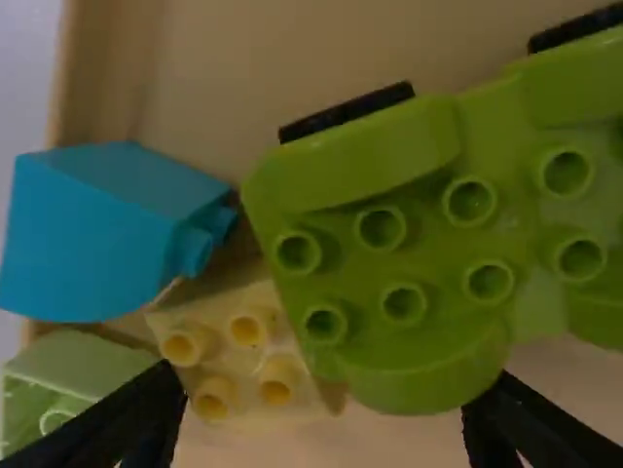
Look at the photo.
1. The gripper stays where it is. In which sideways direction in the picture should the pale yellow studded plastic block near [230, 345] be moved to line up with it?
right
2. Please state how far the blue block near [113, 219] has to travel left/right, up/down and forward/back, in directions relative to the camera, to get to the green block near [438, 231]. I need it in centimetres. Roughly is fine.
6 centimeters to the right; 0 centimeters down; 0 centimeters back
3. If the pale yellow studded plastic block near [230, 345] were slid to the blue block near [113, 219], which way would it move in the image, down or up?
up
